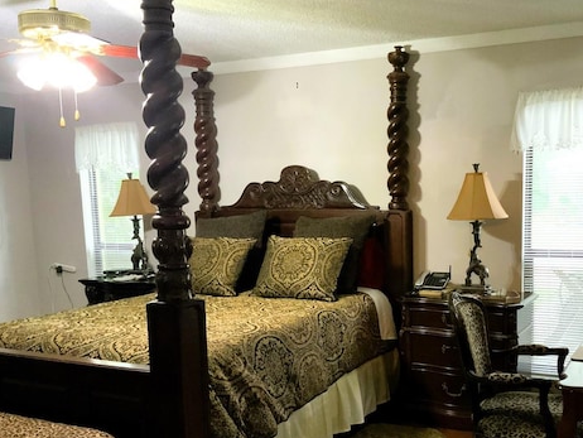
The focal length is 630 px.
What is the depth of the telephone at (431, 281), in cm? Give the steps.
Opposite edges: (416, 281), (450, 281)
Real size across the view ≈ 21.6 cm
Apparent size = 450 - 416 = 34 px
Distance from the camera = focal length * real size / apparent size = 630 * 21.6 / 34 = 400.2 cm
